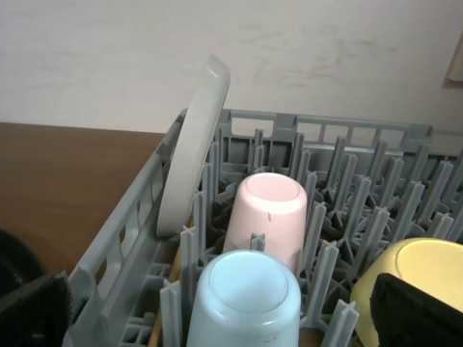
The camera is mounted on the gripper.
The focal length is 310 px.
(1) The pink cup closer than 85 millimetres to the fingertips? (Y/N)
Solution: N
